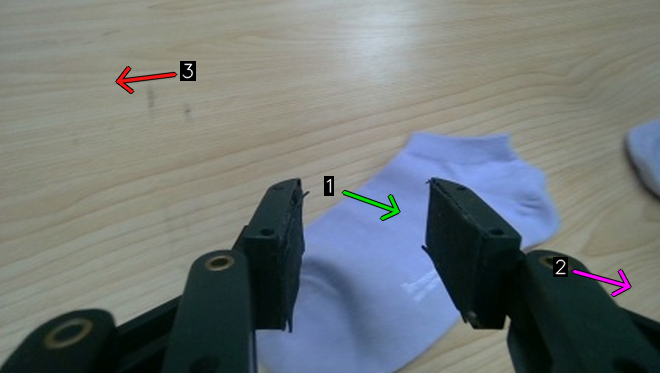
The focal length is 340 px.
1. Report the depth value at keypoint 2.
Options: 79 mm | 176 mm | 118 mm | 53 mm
176 mm
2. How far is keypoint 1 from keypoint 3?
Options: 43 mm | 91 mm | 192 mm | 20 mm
192 mm
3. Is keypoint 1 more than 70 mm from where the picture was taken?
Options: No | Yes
Yes
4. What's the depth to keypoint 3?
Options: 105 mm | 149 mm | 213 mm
213 mm
